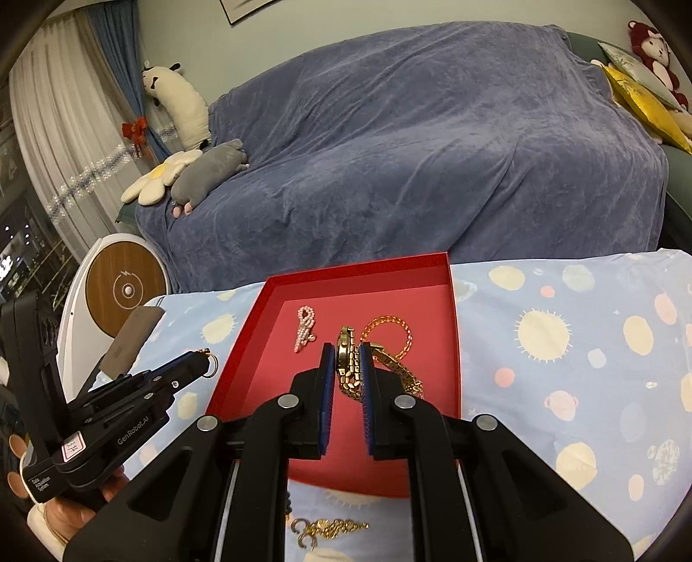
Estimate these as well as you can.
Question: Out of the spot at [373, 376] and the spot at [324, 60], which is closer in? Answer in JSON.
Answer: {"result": "spot at [373, 376]"}

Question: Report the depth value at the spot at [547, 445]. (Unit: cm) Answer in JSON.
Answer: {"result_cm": 14.2}

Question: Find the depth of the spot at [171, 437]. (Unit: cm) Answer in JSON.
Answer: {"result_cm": 25.8}

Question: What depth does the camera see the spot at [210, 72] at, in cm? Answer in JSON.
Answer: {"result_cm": 115.7}

